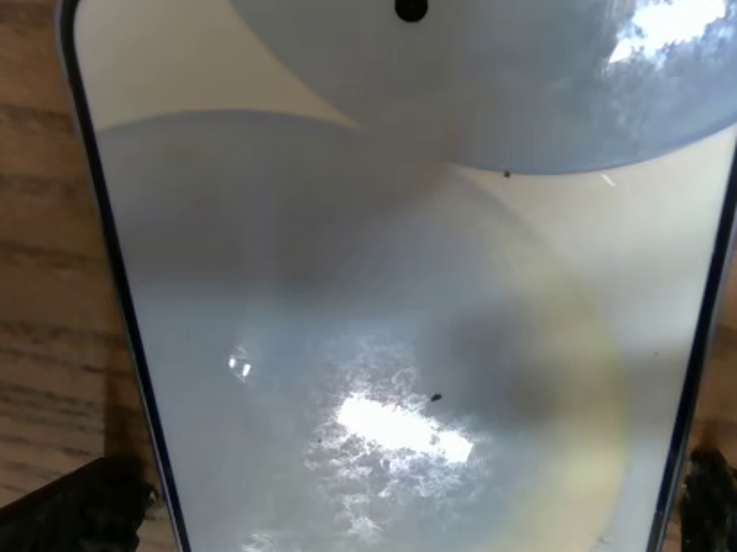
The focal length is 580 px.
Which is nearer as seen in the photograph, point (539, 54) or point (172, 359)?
point (539, 54)

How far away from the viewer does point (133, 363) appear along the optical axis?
87mm

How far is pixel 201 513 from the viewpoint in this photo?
9.2cm

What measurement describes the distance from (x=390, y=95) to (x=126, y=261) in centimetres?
4.0

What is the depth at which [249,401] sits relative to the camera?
8.2cm

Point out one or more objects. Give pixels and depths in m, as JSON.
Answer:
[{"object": "phone", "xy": [417, 284], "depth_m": 0.073}]

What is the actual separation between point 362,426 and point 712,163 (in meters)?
0.056

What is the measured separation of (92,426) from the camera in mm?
95

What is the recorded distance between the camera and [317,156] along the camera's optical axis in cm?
6.8

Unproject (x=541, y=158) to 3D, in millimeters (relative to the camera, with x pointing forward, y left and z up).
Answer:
(65, -20, 14)

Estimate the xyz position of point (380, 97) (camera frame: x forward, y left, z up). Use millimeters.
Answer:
(65, -1, 20)

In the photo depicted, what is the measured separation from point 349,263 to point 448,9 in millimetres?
31

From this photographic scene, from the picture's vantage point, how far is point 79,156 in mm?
77

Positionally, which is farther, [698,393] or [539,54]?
[698,393]

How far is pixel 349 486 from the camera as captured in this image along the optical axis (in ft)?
0.282

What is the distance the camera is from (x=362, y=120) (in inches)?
2.59
